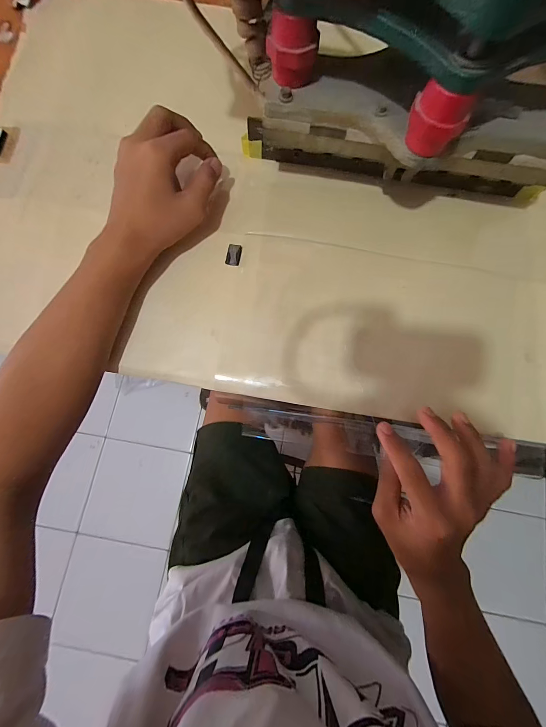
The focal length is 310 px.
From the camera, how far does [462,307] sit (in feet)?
0.978

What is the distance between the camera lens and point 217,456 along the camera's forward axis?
0.530 metres

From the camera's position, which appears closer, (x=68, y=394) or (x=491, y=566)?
(x=68, y=394)

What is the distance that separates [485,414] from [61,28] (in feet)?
2.143

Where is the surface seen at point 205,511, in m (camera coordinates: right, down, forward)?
(-0.109, 0.238, 0.504)

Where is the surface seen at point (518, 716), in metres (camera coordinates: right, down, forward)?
(0.222, 0.319, 0.285)

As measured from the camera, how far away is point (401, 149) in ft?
0.762

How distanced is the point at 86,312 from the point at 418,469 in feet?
0.990

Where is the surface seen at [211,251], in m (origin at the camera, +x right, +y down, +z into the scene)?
(-0.062, -0.114, 0.306)

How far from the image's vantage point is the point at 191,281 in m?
0.303

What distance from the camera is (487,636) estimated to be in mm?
299

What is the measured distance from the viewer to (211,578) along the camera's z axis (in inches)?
17.27

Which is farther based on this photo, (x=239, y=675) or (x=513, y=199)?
(x=513, y=199)

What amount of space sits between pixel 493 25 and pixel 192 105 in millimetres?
323

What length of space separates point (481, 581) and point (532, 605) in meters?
0.058

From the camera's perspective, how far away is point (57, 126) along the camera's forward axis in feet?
1.124

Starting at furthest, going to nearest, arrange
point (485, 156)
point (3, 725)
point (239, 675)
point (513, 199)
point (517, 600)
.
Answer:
point (517, 600)
point (513, 199)
point (485, 156)
point (239, 675)
point (3, 725)

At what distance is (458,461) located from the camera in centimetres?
23.6

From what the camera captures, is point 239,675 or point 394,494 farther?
point 394,494

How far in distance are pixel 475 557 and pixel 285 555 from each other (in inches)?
10.21

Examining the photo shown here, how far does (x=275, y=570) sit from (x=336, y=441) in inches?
8.34

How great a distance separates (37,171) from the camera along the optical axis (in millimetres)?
329

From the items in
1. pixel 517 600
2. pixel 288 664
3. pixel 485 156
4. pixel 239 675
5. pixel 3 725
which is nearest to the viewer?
pixel 3 725
